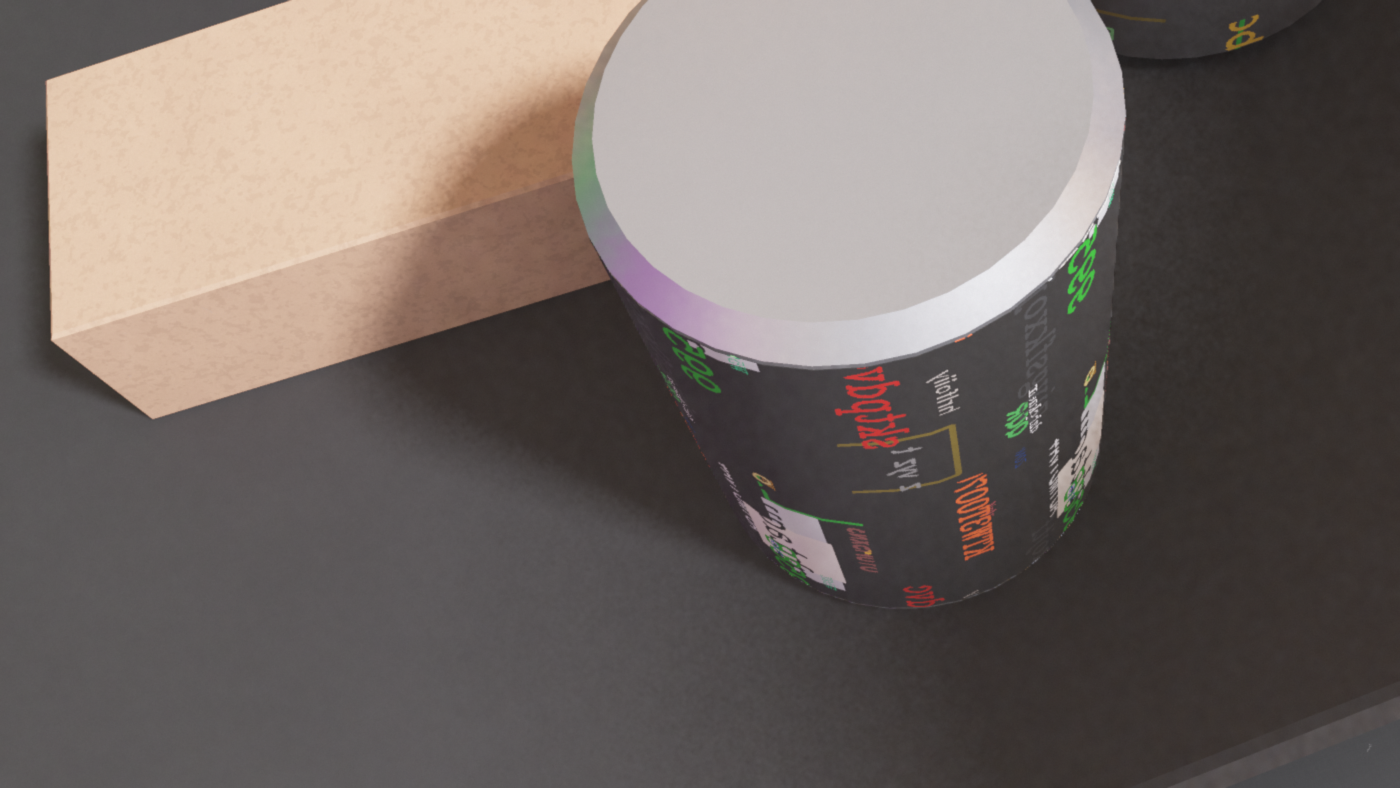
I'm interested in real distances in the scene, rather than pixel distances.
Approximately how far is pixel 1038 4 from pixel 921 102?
0.02 metres

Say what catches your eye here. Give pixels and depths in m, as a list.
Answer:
- box (315, 187): 0.302 m

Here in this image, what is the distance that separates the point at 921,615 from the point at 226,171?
0.16m

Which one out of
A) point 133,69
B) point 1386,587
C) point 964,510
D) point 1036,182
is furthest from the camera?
point 133,69

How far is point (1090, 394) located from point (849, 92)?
0.227 feet

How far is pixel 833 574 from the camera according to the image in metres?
0.27

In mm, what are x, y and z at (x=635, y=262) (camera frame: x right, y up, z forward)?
(-8, 17, 197)

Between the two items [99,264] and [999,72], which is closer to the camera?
[999,72]

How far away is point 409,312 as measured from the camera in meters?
0.32

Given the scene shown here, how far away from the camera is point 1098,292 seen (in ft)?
0.69

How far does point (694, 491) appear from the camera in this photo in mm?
301

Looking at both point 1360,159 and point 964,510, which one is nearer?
point 964,510

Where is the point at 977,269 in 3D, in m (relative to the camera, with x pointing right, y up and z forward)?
(0.034, 0.015, 0.185)

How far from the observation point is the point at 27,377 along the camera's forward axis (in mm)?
347

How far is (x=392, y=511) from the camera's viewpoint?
0.31 metres

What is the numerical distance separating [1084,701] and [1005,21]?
12.7 cm

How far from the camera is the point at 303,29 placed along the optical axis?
0.32 metres

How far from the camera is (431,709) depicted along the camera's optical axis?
29.3 cm
